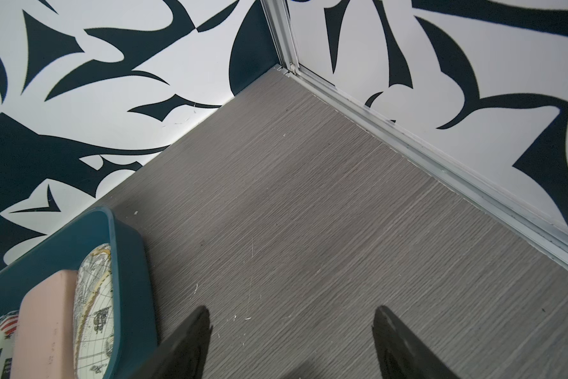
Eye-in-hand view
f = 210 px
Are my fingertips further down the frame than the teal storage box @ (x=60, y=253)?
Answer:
yes
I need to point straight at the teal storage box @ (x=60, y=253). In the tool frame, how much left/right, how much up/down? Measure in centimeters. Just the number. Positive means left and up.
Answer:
+36.6, -13.8
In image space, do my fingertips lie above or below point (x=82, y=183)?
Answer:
below
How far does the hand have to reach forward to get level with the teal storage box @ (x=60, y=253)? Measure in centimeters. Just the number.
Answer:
19.3
